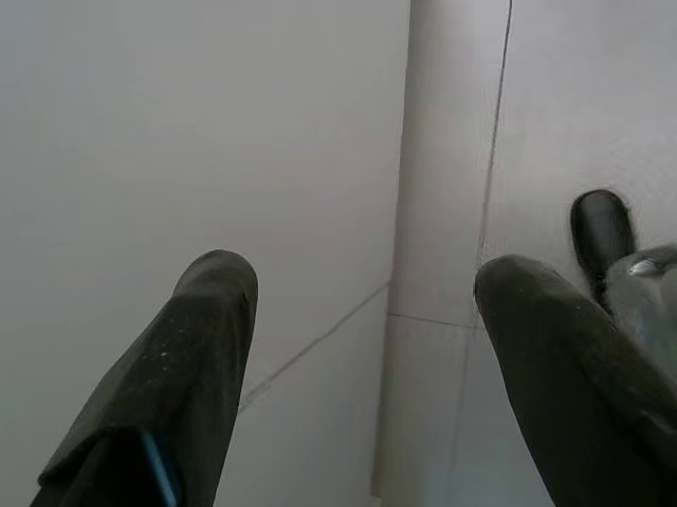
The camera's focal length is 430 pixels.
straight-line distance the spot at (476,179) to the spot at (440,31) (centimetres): 21.3
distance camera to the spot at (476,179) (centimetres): 62.2
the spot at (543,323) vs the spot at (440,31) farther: spot at (440,31)
